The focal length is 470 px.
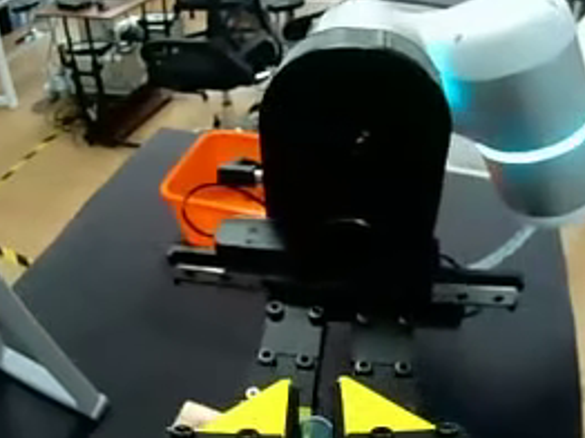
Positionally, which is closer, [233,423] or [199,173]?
[233,423]

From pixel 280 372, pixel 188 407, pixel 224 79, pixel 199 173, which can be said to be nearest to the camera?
pixel 280 372

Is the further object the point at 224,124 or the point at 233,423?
the point at 224,124

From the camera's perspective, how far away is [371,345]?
153mm

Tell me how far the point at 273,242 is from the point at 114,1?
6.581ft

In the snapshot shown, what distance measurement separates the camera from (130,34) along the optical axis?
2645mm

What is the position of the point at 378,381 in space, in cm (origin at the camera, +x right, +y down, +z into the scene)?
(2.5, 4.9, 13.5)

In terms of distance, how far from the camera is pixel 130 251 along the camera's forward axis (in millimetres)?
599

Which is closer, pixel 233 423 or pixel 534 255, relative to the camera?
pixel 233 423

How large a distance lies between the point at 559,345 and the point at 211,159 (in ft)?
1.67

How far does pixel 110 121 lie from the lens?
92.73 inches

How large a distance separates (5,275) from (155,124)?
1.17m

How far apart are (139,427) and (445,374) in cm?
31.2

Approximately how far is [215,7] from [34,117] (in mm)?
1515

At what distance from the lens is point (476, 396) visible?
0.43m

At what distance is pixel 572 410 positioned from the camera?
1.326ft

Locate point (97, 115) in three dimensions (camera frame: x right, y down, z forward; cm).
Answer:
(-102.5, -53.6, 229.5)

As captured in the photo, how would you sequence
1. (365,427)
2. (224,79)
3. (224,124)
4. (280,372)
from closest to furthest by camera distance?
(365,427), (280,372), (224,79), (224,124)

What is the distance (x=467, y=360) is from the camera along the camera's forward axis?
0.46m

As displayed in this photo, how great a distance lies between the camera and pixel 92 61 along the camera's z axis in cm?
196.9

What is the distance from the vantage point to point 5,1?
2.29m

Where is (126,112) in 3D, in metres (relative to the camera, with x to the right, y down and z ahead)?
(-0.906, -0.570, 2.424)

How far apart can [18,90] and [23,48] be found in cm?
111.3
